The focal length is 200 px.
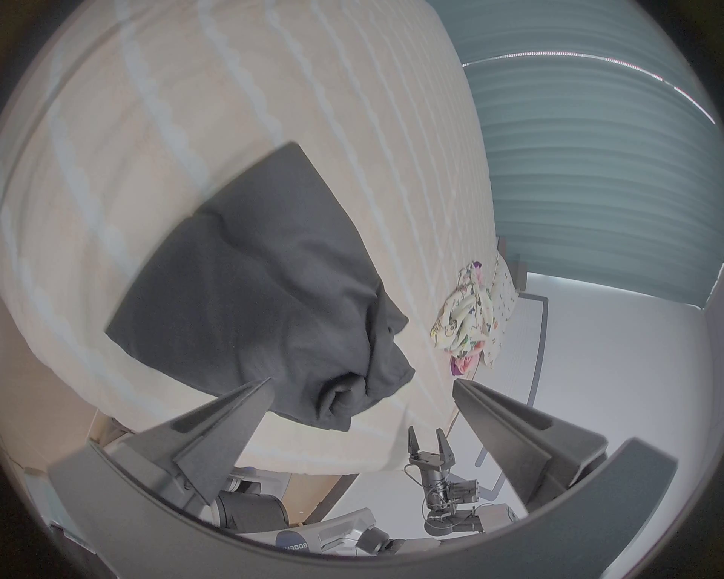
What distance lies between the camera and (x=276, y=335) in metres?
0.154

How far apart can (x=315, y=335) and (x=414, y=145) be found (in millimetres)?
348

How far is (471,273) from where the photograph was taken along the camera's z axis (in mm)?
599

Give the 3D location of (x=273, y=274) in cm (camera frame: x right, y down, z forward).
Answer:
(-6.9, -1.2, 14.6)

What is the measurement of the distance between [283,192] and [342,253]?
7.8 centimetres

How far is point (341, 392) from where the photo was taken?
20.5 centimetres

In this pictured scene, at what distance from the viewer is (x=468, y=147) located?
0.550 m

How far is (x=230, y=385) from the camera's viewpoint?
0.129 meters

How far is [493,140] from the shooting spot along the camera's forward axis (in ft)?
3.139

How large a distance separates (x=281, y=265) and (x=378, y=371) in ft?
0.567

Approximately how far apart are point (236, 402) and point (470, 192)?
76.4 cm

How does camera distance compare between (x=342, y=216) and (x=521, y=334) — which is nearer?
(x=342, y=216)

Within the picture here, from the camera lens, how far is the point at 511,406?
0.174 ft

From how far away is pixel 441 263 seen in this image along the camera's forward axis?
43.6 cm

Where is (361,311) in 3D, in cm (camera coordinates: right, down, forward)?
(0.0, 2.6, 23.7)

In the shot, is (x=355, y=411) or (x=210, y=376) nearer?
(x=210, y=376)

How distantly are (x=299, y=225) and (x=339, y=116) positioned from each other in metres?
0.146

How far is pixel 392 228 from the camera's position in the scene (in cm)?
28.0

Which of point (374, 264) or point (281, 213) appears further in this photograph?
point (374, 264)

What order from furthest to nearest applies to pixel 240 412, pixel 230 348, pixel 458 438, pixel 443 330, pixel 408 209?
pixel 458 438 → pixel 443 330 → pixel 408 209 → pixel 230 348 → pixel 240 412

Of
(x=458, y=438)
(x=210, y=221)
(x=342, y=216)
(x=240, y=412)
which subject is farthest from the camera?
(x=458, y=438)

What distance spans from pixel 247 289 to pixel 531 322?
173.1 centimetres

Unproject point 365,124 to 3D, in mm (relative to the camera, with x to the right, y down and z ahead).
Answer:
(6, -214, 205)
